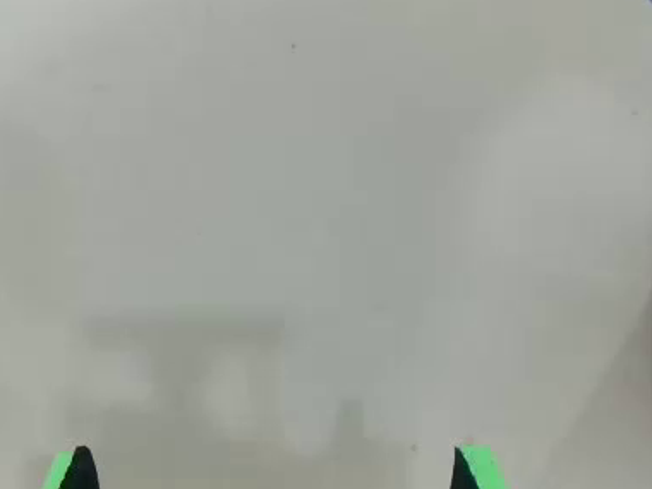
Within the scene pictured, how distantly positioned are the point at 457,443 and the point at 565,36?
22.7cm

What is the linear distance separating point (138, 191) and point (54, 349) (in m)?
0.07

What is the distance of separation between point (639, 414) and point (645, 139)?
0.15m

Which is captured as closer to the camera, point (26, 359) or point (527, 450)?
point (26, 359)

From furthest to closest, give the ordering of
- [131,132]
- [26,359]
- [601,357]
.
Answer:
[601,357] > [131,132] > [26,359]

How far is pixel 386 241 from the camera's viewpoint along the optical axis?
10.68 inches

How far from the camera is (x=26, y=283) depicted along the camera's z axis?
231 mm

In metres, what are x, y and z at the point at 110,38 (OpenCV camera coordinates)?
(-0.095, -0.094, 0.258)

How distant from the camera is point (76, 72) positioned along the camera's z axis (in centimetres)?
25.2

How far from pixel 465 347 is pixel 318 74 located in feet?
0.46

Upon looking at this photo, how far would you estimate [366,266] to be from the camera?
10.50 inches

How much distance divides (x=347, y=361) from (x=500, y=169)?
0.12 meters

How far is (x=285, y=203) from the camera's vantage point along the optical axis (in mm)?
263

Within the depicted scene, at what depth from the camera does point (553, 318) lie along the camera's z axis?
0.28 m

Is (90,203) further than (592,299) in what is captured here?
No

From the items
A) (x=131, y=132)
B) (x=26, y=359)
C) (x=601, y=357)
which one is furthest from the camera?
(x=601, y=357)

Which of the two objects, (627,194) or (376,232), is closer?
(376,232)

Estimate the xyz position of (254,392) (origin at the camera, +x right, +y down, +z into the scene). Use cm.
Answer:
(-2.8, 5.9, 24.5)

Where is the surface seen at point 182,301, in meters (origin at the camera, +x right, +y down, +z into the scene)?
(-0.057, 0.022, 0.245)

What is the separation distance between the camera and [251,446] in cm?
24.0

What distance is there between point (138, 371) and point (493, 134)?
197 mm

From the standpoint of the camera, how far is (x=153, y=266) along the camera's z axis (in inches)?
9.63

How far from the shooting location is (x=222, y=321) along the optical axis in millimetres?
247
